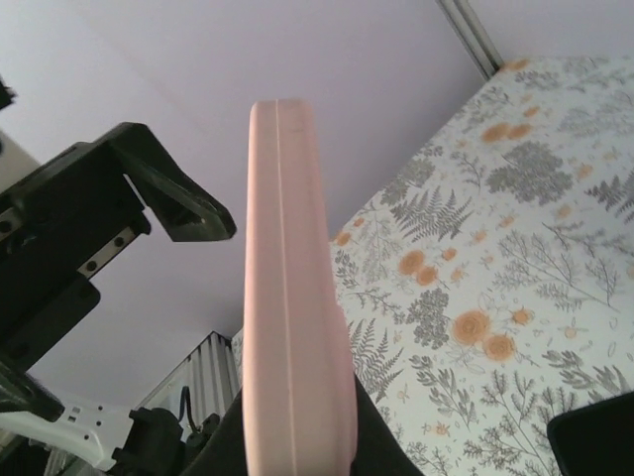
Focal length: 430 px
**please estimate depth for the point at (516, 454)
Answer in inches. Format: JSON**
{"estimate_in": 14.0}

**Is the point at (165, 369) further back in the scene than the point at (289, 70)? Format: JSON**
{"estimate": true}

**The point at (180, 398) is how far from the camera? Answer in inches. Format: JSON**
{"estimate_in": 30.0}

**What's the camera depth reading for the point at (207, 116)? Answer in inches. Format: JSON**
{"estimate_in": 27.1}

**Tell me whether the point at (401, 258) is closer to the camera than the point at (349, 115). Format: JSON**
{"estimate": true}

